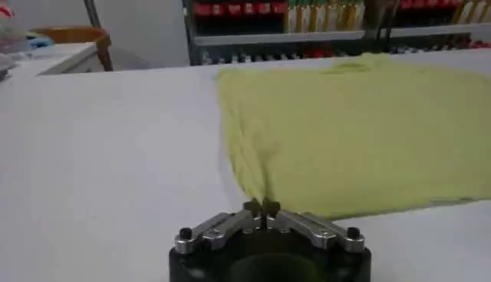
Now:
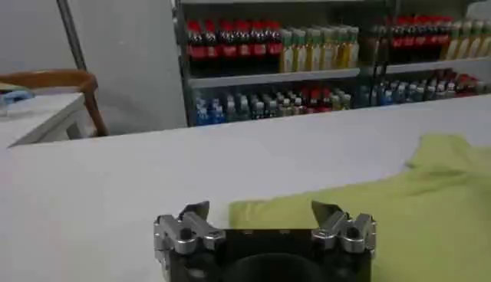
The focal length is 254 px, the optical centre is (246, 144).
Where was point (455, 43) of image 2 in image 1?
[470, 5]
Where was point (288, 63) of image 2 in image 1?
[292, 23]
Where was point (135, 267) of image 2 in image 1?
[126, 140]
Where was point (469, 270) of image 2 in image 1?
[361, 148]
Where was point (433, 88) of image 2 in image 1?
hidden
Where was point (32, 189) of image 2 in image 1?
[55, 101]
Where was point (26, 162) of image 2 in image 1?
[49, 85]
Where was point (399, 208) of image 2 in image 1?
[333, 118]
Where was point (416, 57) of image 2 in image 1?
[425, 21]
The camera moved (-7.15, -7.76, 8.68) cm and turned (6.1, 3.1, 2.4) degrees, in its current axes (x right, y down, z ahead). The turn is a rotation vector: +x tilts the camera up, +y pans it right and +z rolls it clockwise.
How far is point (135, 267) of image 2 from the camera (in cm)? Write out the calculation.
Same point in image 1: (126, 140)
Lens distortion: small
With the camera's turn undone = (126, 140) rotated by (-6.1, -3.1, -2.4) degrees = (109, 173)
Parallax in y = 173 - 267 = -94 px
Pixels from centre = 173 - 144 = 29 px
Depth = (focal length * move down - pixels from centre * move ahead) / parallax = (254 * (-7.76) - 29 * 8.68) / (-94) = (-1971.04 - 251.72) / (-94) = -2222.76 / (-94) = 23.6 cm
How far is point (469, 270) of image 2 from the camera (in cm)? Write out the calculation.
Same point in image 1: (361, 148)
Lens distortion: small
With the camera's turn undone = (361, 148) rotated by (-6.1, -3.1, -2.4) degrees = (346, 170)
Parallax in x = 346 - 469 = -123 px
Pixels from centre = 346 - 246 = 100 px
Depth = (focal length * move right - pixels from centre * move ahead) / parallax = (254 * (-7.15) - 100 * 8.68) / (-123) = (-1816.1 - 868) / (-123) = -2684.1 / (-123) = 21.8 cm
